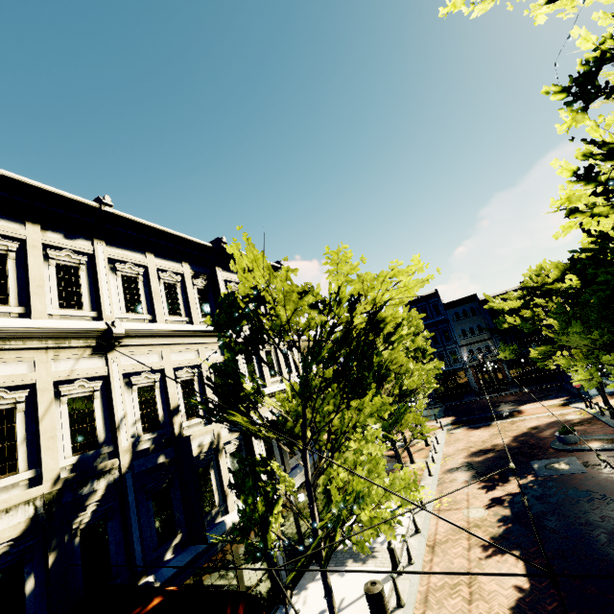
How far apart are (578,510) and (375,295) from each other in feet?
41.0

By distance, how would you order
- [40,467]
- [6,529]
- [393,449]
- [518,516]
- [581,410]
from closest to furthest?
[6,529], [40,467], [518,516], [393,449], [581,410]

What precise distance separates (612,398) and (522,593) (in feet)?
72.2

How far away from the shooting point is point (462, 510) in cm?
1405

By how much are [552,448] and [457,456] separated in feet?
17.5

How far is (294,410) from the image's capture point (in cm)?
1066

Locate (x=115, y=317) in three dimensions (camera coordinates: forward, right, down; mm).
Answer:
(9453, -5893, 310)

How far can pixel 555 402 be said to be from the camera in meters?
26.5

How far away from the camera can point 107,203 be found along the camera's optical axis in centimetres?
965

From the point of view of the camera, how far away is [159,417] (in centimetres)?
966

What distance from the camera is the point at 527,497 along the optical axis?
45.1 feet

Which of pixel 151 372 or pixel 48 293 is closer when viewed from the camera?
pixel 48 293

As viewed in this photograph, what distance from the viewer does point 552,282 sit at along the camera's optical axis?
22.8m

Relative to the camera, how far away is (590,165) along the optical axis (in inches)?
284

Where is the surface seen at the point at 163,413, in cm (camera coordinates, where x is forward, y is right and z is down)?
(984, -460, 343)

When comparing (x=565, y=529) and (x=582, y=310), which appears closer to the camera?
(x=565, y=529)

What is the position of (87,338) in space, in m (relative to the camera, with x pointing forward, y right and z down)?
(8.39, -5.99, 0.85)

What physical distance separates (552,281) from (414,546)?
20841 mm

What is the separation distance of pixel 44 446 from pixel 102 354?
99.3 inches

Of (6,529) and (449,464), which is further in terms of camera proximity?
(449,464)

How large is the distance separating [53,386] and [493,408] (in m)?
34.5

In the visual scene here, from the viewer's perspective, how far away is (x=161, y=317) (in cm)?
1078

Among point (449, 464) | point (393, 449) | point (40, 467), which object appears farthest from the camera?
point (449, 464)
